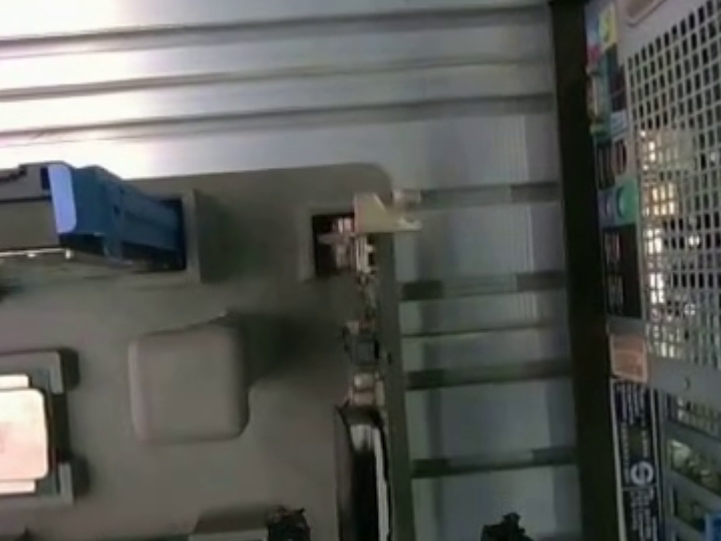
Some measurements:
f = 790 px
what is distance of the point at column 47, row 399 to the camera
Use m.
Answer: 0.328 m
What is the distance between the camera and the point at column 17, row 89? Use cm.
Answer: 35.0 cm
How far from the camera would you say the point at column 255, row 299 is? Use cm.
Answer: 34.5 cm
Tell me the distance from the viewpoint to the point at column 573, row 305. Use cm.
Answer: 33.8 cm
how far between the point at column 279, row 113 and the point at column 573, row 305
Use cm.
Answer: 15.4 cm
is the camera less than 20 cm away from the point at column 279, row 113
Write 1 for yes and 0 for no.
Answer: 0
